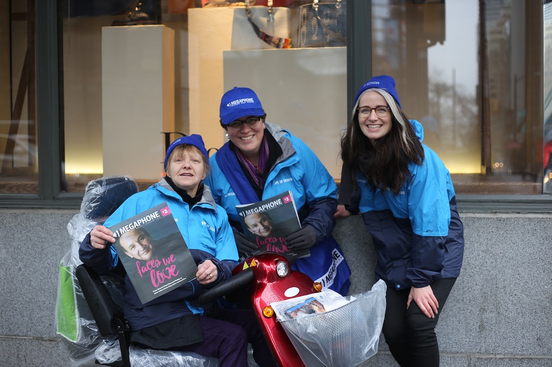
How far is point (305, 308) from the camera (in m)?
2.42
